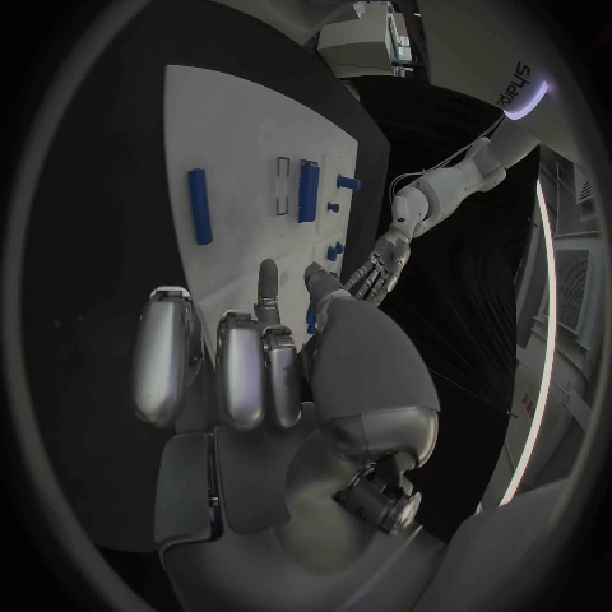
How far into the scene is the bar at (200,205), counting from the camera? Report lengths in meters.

Looks like 0.115 m.

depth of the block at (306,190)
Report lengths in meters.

It's 0.201 m away.

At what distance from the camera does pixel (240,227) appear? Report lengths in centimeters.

17.2 cm from the camera.

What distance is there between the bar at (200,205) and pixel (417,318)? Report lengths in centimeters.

I'd say 114.7 cm.

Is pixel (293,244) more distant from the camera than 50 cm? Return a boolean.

false

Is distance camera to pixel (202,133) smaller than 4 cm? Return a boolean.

false

